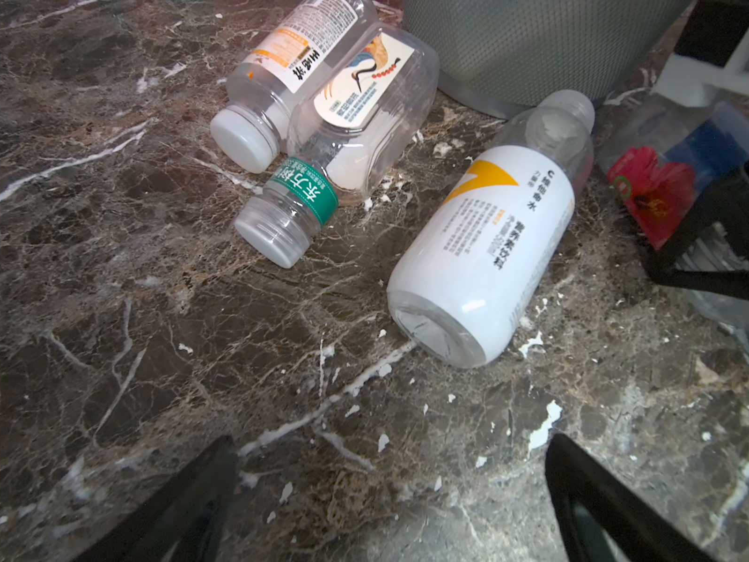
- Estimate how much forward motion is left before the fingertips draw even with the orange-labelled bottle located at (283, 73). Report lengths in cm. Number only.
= 16.7
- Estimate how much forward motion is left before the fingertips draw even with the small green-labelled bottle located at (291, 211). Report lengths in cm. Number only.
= 11.0
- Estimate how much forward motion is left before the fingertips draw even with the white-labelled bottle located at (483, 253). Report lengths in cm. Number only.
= 6.9
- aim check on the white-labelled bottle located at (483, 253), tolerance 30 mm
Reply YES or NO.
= NO
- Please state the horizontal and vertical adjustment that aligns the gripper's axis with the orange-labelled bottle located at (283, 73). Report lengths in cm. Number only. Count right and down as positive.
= -6.2, -10.3
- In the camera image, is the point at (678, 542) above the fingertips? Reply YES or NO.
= NO
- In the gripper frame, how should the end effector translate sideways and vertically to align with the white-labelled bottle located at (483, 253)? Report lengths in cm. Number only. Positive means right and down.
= 4.4, -3.1
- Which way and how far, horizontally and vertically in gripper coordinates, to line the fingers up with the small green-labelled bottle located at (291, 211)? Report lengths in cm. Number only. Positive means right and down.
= -5.2, -3.7
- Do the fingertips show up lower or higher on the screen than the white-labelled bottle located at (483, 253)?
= lower
